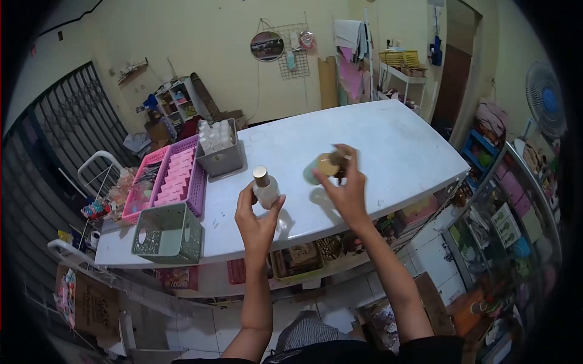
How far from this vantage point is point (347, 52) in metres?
1.265

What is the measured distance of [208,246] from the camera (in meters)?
0.333

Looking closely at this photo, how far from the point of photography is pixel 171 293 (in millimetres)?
630

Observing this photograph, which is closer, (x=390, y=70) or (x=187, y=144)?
(x=187, y=144)

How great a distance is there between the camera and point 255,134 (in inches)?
21.50

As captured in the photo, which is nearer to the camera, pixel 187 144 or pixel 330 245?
pixel 187 144

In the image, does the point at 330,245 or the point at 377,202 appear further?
the point at 330,245

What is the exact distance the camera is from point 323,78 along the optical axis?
1.969m

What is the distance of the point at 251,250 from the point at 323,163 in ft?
0.562

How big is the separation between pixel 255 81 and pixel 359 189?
212.0 cm

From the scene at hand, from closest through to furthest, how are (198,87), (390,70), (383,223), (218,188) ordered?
(218,188)
(383,223)
(390,70)
(198,87)

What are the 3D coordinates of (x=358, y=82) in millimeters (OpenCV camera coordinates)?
(614, -823, 1382)

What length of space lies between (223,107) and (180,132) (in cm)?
64.6

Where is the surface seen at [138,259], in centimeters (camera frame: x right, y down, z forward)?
(-34.2, 18.8, 29.6)

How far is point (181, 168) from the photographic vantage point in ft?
1.344

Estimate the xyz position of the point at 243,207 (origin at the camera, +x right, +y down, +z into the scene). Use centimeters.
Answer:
(-6.4, 4.3, 26.9)

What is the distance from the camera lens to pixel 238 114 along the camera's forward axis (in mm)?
2126

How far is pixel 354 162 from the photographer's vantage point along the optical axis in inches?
10.27

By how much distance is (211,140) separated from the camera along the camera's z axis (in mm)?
397

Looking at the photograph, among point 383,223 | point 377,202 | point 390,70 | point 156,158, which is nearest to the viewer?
point 377,202

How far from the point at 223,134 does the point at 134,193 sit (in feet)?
0.983

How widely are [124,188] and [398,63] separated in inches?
58.74

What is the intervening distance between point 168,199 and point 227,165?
0.527 ft
